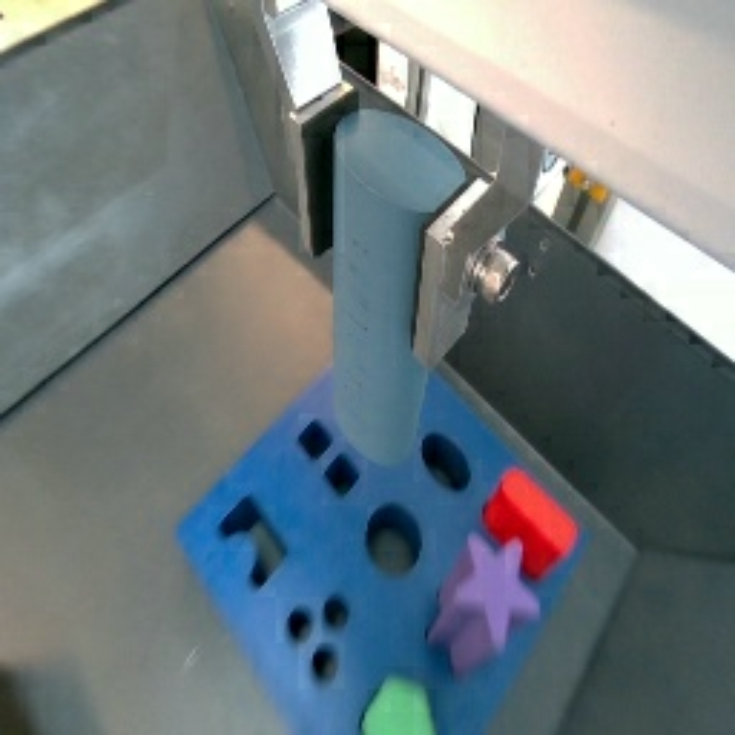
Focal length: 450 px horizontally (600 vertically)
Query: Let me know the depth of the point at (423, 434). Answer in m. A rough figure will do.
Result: roughly 0.38 m
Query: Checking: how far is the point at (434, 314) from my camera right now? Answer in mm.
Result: roughly 126 mm
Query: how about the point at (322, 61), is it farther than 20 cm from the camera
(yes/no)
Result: no
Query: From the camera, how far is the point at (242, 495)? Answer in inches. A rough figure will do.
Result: roughly 14 in
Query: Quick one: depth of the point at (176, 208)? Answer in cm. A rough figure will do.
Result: roughly 51 cm
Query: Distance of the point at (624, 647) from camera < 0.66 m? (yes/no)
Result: yes
